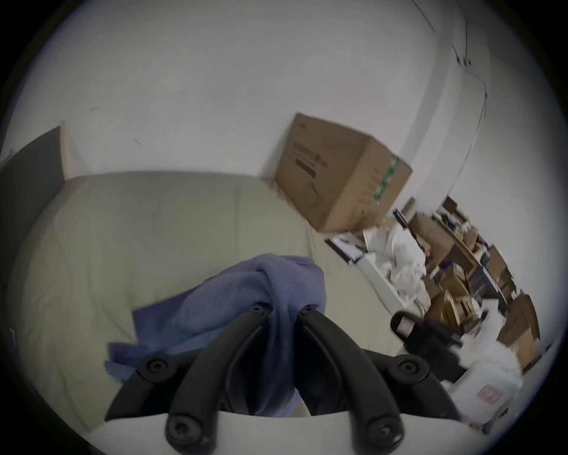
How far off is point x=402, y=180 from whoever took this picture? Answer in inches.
Approx. 31.1 inches.
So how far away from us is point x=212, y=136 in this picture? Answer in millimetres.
Approx. 804 millimetres.
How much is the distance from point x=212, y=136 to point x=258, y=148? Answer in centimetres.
Approx. 29.5 centimetres.
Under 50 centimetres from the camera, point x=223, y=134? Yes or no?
No.
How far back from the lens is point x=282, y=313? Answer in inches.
Approx. 3.7 inches.
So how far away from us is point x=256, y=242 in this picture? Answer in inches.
Approx. 23.0 inches.
